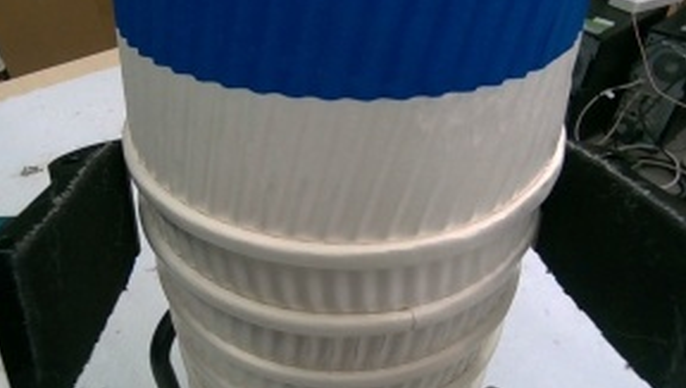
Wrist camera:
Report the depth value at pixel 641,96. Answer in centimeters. 150.3
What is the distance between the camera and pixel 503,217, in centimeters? 6.9
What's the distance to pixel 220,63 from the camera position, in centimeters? 5.3
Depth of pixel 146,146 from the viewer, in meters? 0.068
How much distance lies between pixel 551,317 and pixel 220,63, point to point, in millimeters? 307
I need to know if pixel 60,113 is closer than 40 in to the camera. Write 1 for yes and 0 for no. 1
